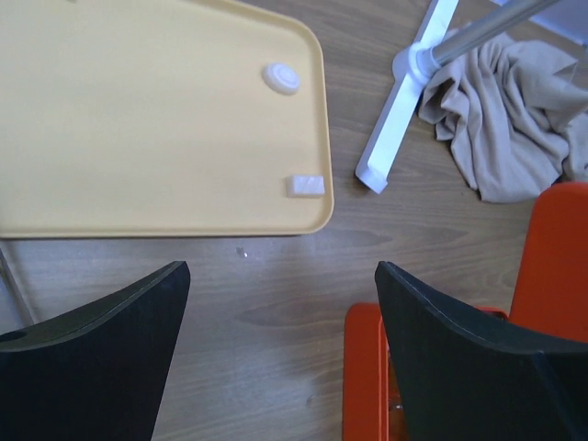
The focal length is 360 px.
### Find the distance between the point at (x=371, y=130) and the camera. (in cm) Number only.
41.2

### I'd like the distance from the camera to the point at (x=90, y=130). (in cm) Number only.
27.4

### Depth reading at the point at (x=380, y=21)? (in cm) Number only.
44.3

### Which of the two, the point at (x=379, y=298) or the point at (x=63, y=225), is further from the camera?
point at (x=63, y=225)

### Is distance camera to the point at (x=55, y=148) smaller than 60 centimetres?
yes

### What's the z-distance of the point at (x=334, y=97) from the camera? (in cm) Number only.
39.4

